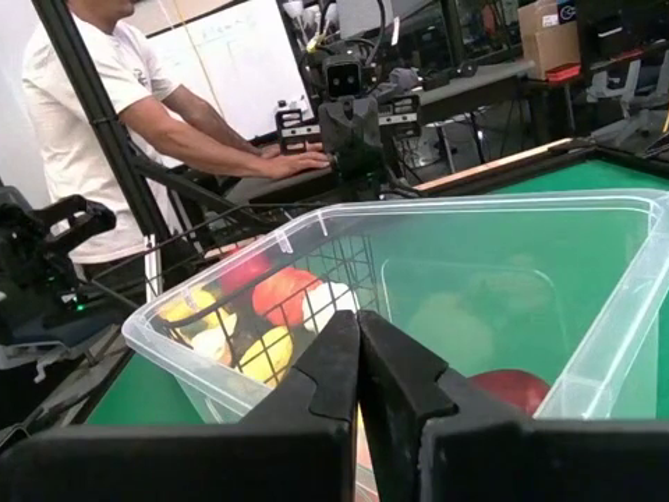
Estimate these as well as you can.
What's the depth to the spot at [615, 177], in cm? 63.4 centimeters
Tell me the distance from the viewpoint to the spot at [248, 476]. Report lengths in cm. 3.6 centimeters
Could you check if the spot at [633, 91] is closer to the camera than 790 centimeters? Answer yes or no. yes
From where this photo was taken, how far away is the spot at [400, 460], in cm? 7.0 centimeters
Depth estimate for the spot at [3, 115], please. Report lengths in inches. 103.3 inches
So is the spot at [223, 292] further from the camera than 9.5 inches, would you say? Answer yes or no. yes
